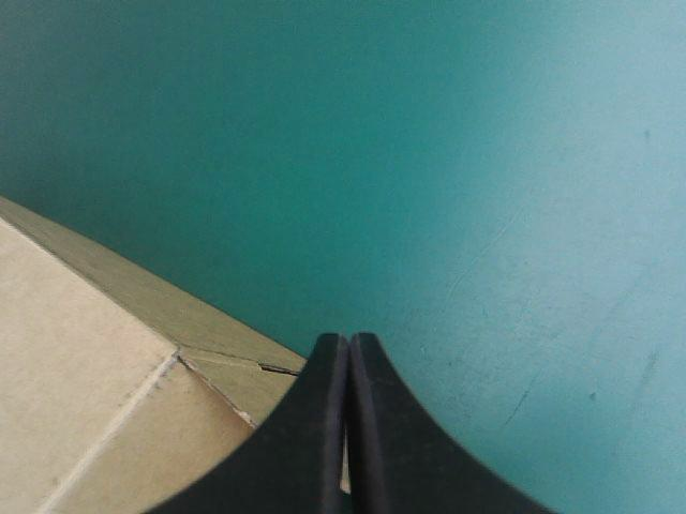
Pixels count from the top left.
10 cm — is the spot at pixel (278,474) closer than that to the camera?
yes
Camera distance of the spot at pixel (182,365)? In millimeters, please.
194 mm
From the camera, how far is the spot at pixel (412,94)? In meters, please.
0.428 m
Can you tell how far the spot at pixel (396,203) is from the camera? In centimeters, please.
40.3 cm
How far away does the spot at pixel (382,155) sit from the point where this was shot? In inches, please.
16.5 in
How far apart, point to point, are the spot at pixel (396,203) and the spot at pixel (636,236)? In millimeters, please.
160 mm
